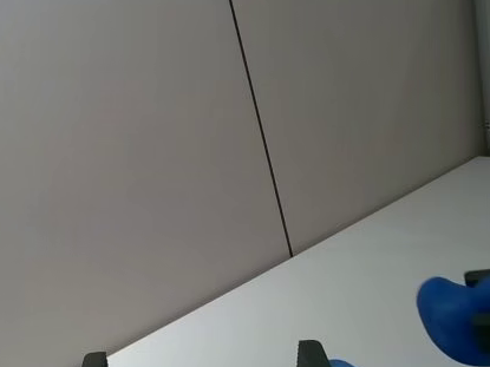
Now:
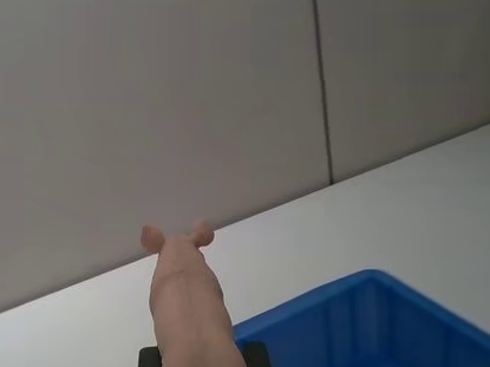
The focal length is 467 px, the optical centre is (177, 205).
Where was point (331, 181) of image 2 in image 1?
[290, 252]
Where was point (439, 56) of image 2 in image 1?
[375, 125]
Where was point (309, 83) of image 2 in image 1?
[257, 164]
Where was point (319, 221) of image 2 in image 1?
[282, 298]
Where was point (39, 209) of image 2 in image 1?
[0, 319]
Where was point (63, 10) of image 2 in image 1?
[10, 124]
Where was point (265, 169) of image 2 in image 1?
[224, 250]
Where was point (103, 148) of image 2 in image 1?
[61, 250]
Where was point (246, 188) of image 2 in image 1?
[207, 271]
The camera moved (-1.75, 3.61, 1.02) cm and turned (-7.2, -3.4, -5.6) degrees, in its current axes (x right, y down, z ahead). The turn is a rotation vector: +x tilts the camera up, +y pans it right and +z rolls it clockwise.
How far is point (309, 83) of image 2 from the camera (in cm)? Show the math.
Match in image 1: (257, 164)
Lens distortion: small
With the camera's turn undone = (257, 164) rotated by (7.2, 3.4, 5.6) degrees = (294, 113)
Shift in y = 113 − 83 = 30 px
Pixels from centre = 113 − 205 = -92 px
Depth = (focal length × move down − pixels from centre × move ahead) / shift = (467 × 3.61 − (-92) × 1.02) / 30 = (1685.87 − (-93.84)) / 30 = 1779.71 / 30 = 59.3 cm
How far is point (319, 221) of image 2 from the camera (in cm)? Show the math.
Match in image 1: (282, 298)
Lens distortion: small
With the camera's turn undone = (282, 298) rotated by (7.2, 3.4, 5.6) degrees = (303, 250)
Shift in y = 250 − 221 = 29 px
Pixels from centre = 250 − 205 = 45 px
Depth = (focal length × move down − pixels from centre × move ahead) / shift = (467 × 3.61 − 45 × 1.02) / 29 = (1685.87 − 45.9) / 29 = 1639.97 / 29 = 56.6 cm
